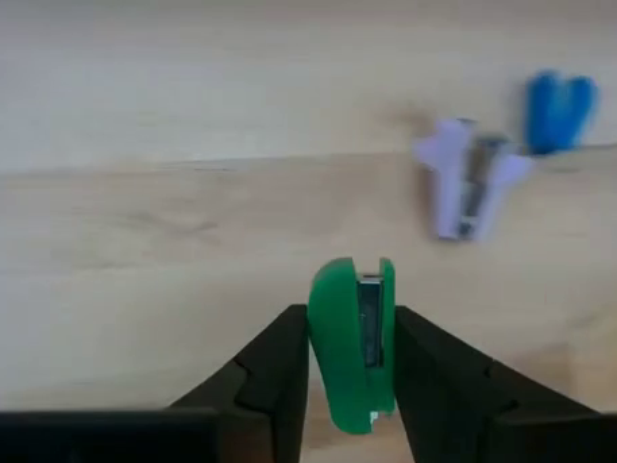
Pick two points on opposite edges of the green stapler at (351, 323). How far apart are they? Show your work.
Real span ≈ 4.1 cm
Edge pixels: (351, 258), (351, 433)
Span in the image = 433 - 258 = 175 px
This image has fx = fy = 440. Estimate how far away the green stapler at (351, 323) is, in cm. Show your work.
Distance = focal length * real span / span in the image = 440 * 4.1 / 175 = 10.3 cm
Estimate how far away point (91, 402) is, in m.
0.177
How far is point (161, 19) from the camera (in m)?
0.189
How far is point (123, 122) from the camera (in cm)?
18.4
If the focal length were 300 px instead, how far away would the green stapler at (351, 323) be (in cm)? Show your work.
Distance = focal length * real span / span in the image = 300 * 4.1 / 175 = 7.0 cm
